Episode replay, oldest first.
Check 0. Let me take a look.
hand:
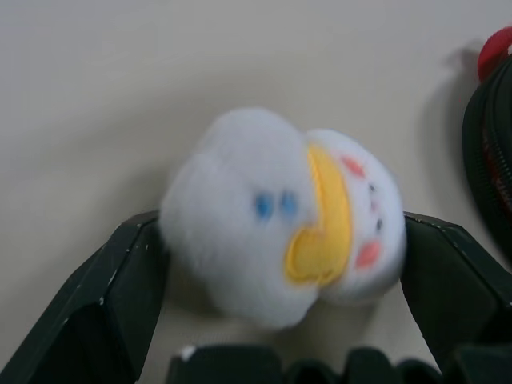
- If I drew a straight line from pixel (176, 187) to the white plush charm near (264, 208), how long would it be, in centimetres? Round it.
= 2
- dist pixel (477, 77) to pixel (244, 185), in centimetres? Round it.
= 15
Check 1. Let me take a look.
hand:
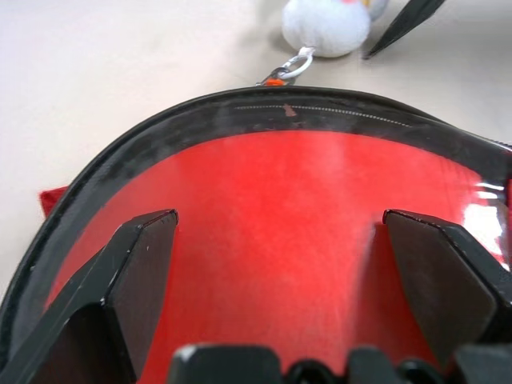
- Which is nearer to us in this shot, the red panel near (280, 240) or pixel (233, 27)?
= red panel near (280, 240)
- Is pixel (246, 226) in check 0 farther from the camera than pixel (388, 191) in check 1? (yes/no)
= No.
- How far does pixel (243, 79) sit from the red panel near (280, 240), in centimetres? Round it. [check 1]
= 11
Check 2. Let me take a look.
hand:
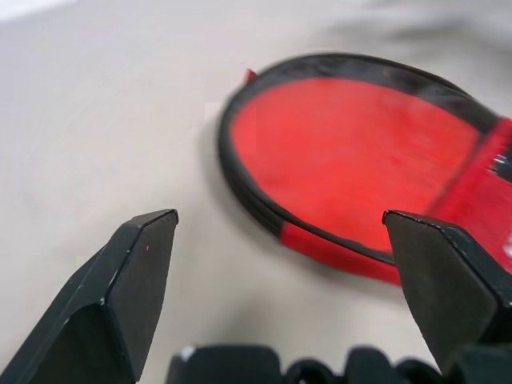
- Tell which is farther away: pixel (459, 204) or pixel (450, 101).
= pixel (450, 101)
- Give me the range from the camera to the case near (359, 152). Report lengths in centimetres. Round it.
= 20
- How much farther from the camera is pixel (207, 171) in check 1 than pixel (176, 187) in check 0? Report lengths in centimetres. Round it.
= 5
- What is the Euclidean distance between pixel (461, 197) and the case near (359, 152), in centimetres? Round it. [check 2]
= 6
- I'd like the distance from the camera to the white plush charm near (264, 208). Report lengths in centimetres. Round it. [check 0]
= 7
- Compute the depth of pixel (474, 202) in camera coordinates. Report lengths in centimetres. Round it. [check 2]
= 18
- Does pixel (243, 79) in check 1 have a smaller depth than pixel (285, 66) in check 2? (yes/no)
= Yes.
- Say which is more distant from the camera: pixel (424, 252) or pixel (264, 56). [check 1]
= pixel (264, 56)
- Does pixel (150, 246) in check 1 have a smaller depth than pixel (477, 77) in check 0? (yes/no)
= Yes.
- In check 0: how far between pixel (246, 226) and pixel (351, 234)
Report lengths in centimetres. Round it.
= 3
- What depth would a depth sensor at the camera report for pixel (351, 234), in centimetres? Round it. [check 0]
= 8
